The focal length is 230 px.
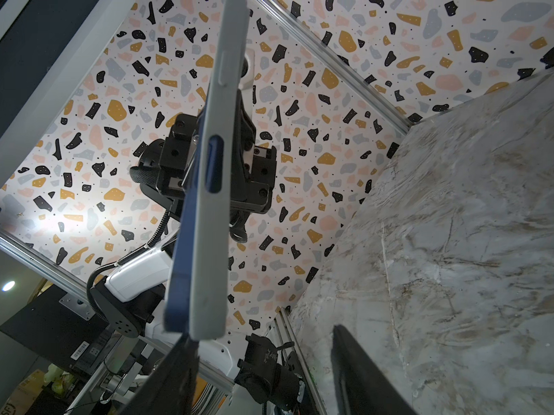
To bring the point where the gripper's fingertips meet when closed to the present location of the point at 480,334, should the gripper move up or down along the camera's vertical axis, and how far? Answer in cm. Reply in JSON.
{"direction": "down", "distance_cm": 9.6}

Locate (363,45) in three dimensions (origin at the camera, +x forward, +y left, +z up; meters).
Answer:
(0.686, -0.247, 0.442)

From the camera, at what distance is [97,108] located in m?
0.715

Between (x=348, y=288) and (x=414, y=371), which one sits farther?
(x=348, y=288)

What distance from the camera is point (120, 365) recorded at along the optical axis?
0.770m

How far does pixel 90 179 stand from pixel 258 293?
643 millimetres

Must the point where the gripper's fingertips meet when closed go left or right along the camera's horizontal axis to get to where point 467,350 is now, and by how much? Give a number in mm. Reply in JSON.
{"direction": "right", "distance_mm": 239}

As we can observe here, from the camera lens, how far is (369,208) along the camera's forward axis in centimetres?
70.3

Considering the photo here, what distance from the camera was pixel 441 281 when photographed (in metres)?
0.382

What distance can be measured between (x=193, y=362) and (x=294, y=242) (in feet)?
2.404

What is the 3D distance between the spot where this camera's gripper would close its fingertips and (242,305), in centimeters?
75.1

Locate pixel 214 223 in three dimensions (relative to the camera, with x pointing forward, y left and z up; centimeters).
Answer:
(7.3, 2.0, -0.5)

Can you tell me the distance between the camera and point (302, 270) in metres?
0.813

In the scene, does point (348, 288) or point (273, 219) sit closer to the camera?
point (348, 288)

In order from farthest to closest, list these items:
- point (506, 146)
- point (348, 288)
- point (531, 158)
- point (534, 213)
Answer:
point (348, 288), point (506, 146), point (531, 158), point (534, 213)

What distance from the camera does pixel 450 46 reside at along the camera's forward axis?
21.87 inches

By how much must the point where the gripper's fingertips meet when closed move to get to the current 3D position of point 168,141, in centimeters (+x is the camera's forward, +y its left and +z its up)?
(10.2, 8.8, 10.3)

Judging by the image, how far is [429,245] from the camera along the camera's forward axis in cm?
44.4

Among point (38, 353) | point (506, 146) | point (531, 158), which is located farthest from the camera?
point (38, 353)

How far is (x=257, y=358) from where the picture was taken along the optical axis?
45.1cm

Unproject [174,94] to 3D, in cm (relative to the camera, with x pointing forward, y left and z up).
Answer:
(74.6, 33.9, 34.8)

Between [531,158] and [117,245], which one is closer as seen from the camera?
[531,158]

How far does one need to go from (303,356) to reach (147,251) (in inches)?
16.70

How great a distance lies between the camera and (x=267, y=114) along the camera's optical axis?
788mm

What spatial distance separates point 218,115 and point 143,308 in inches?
18.08

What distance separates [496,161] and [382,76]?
0.435 m

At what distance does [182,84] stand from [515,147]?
2.753 feet
